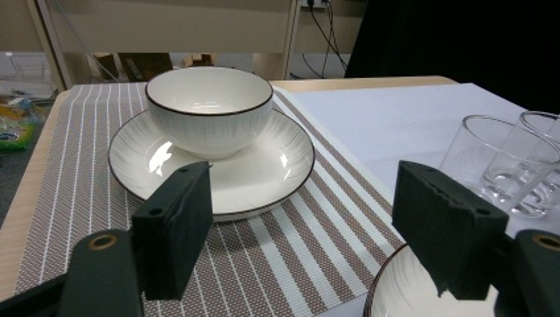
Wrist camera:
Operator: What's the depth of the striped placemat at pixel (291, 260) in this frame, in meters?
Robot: 0.213 meters
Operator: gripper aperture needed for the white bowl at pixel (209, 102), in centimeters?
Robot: 9.9 centimeters
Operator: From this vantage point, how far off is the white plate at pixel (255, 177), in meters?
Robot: 0.272 meters
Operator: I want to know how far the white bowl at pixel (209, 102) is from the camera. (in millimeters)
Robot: 310 millimeters
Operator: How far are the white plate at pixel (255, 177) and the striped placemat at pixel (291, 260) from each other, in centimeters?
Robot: 8.9 centimeters
